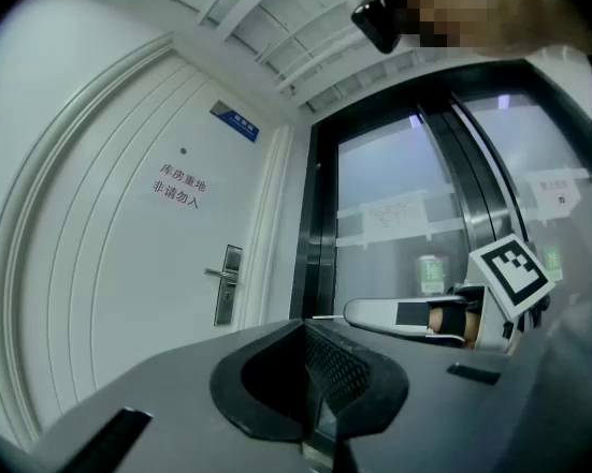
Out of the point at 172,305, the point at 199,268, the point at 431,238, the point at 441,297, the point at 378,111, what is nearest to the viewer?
the point at 441,297

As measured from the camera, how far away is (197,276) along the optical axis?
539 mm

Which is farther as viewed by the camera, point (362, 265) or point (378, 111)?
point (378, 111)

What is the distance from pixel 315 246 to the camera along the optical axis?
1006mm

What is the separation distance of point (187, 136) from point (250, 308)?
2.595ft

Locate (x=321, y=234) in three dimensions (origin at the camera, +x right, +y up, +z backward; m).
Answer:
(0.167, 0.014, -1.041)

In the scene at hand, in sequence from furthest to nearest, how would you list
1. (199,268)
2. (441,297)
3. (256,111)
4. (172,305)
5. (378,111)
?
1. (378,111)
2. (256,111)
3. (199,268)
4. (172,305)
5. (441,297)

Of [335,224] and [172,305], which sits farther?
[335,224]

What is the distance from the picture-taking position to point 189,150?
566 mm

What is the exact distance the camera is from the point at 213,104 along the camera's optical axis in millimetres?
661

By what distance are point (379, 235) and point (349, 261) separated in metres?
0.220

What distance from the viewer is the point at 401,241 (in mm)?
751

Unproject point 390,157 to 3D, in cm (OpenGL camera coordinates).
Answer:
(65.4, 56.0, -97.5)

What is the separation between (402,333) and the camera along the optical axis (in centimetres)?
10.8

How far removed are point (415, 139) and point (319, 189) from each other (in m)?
0.798

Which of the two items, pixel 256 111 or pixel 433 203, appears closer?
pixel 433 203

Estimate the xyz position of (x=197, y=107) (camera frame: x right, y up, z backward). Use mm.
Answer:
(-472, 623, -593)

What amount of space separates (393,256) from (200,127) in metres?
1.126

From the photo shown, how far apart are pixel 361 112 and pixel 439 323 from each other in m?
1.824

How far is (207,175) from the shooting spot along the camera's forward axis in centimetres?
62.5

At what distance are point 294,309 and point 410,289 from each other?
0.603 m

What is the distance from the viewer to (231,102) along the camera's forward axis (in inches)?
29.56

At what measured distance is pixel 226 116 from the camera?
0.719m
